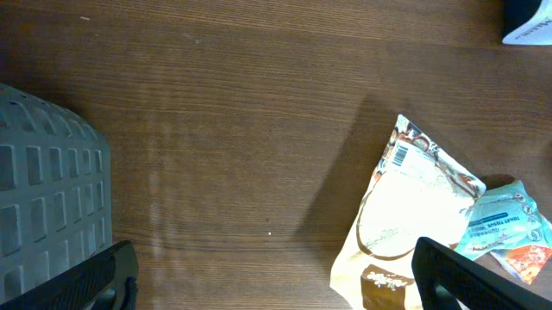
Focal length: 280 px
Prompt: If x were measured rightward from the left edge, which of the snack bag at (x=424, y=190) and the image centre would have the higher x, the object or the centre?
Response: The object

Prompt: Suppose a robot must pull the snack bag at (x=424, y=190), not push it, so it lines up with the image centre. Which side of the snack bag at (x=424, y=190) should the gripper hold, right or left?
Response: Left

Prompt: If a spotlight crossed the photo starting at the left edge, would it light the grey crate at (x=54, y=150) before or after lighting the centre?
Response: Before

